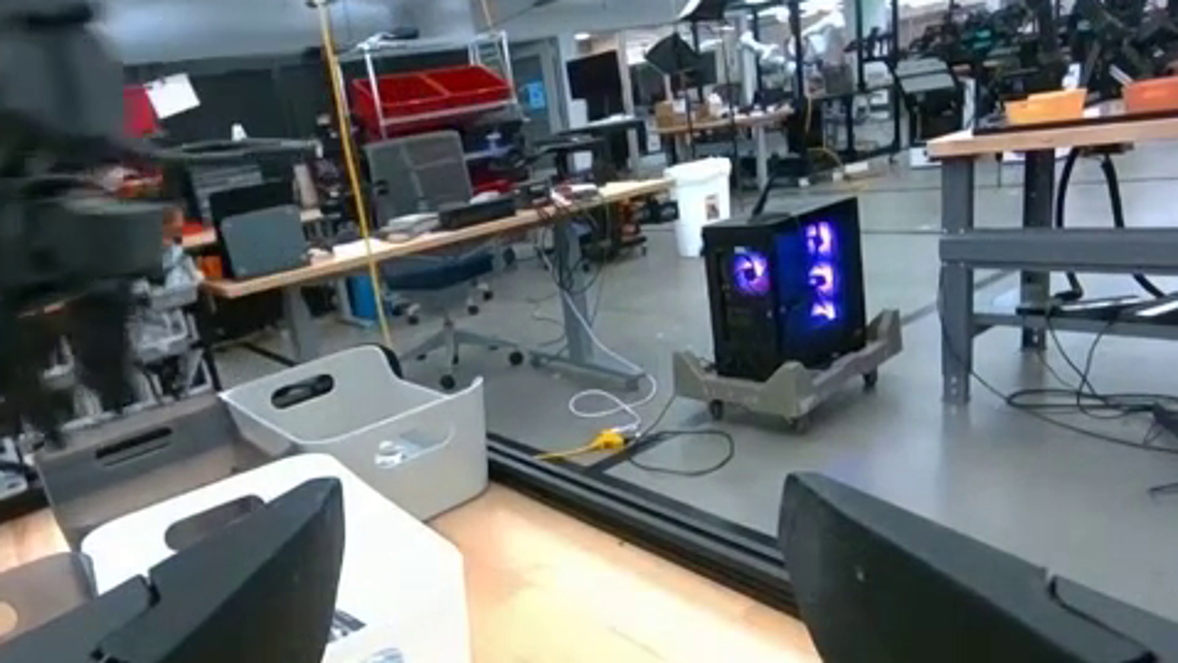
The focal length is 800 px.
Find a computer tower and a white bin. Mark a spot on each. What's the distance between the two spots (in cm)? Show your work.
Computer tower: pixel (782, 257), depth ≈ 247.5 cm
White bin: pixel (338, 410), depth ≈ 69.3 cm
Difference in the image plane ≈ 112.5 cm
Depth difference = 247.5 - 69.3 = 178.2 cm
Straight-line distance = √(difference in the image plane² + depth difference²) = √(112.5² + 178.2²) = 210.7 cm
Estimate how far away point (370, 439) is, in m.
0.513
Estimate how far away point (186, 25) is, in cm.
431.0
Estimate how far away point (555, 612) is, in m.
0.431
